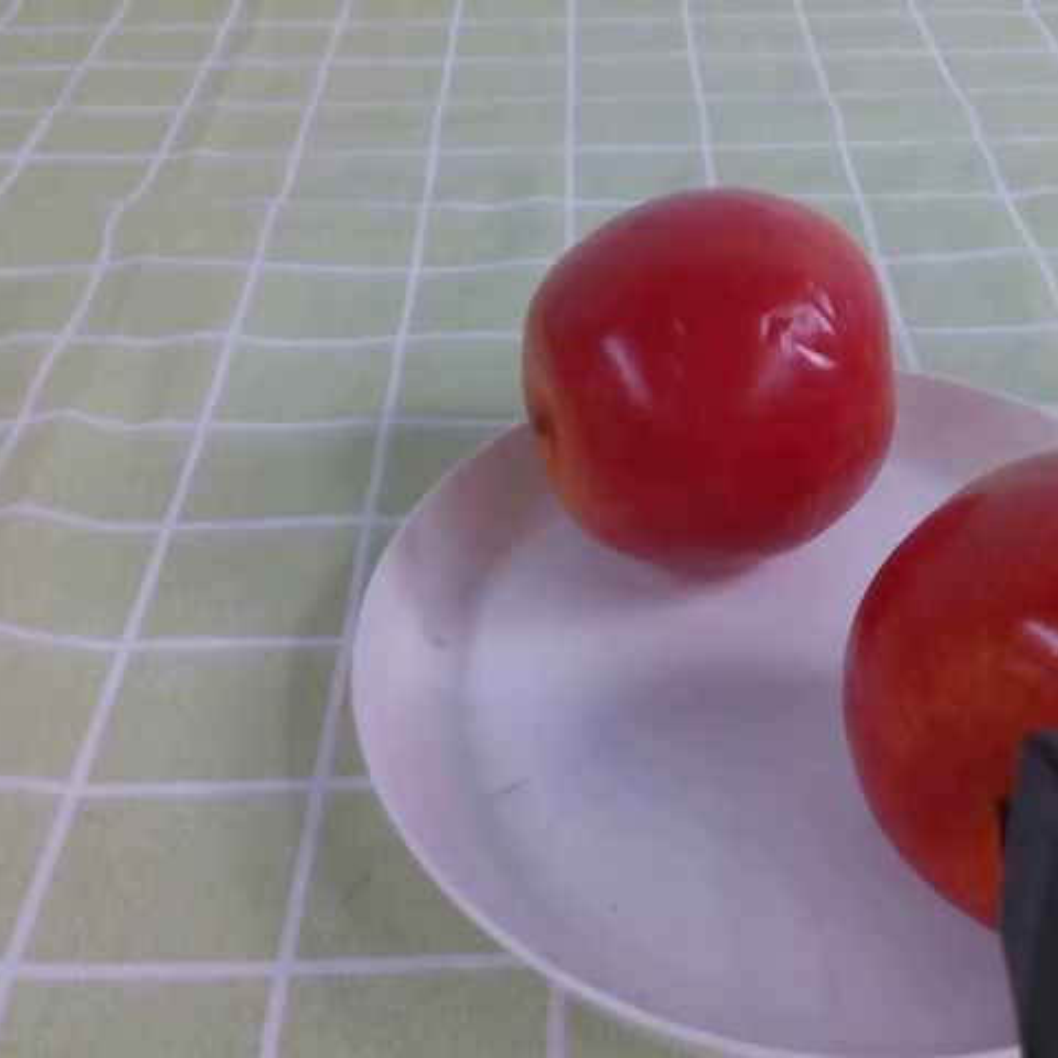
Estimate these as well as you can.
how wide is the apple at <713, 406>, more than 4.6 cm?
Yes.
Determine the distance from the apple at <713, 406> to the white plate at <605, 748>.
7.3 cm.
